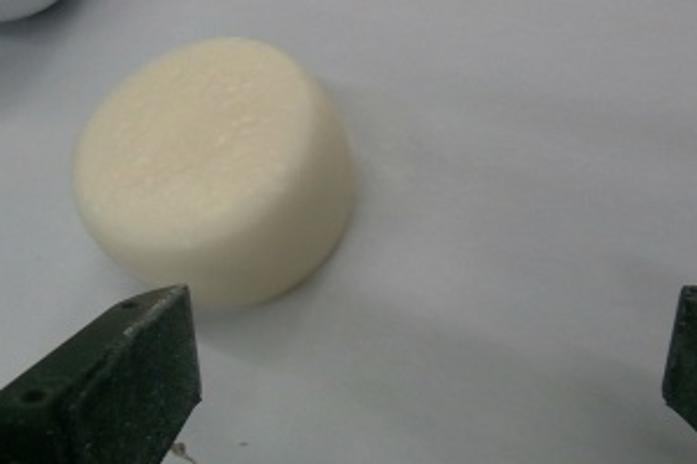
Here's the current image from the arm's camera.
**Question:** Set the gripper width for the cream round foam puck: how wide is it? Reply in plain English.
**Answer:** Roughly 6.1 centimeters.

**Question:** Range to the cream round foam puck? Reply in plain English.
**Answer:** Estimated at 11.0 centimeters.

